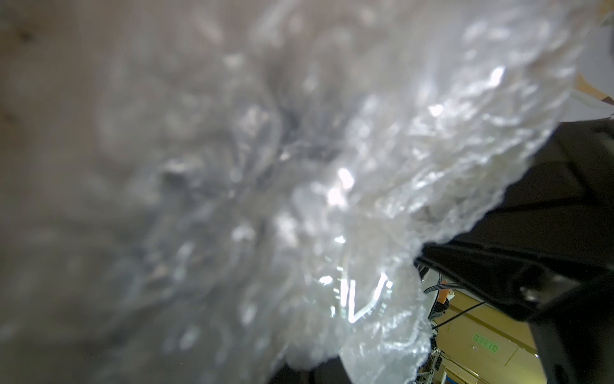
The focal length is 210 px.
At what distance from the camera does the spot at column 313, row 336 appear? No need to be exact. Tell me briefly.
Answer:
Estimated at 70 mm.
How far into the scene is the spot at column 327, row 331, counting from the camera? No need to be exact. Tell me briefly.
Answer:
Estimated at 72 mm.
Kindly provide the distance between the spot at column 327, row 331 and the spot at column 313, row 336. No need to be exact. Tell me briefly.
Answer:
They're about 5 mm apart.
